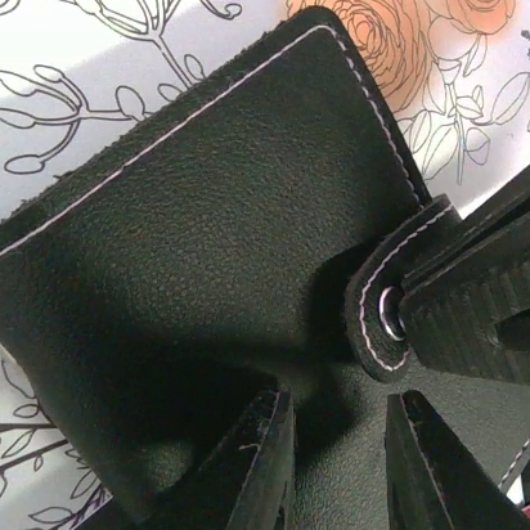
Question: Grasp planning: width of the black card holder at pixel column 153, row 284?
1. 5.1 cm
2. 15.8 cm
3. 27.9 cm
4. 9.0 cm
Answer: 1.

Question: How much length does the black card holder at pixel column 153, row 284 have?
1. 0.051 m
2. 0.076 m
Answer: 2.

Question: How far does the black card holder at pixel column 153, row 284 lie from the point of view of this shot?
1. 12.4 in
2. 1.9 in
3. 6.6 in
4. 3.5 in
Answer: 4.

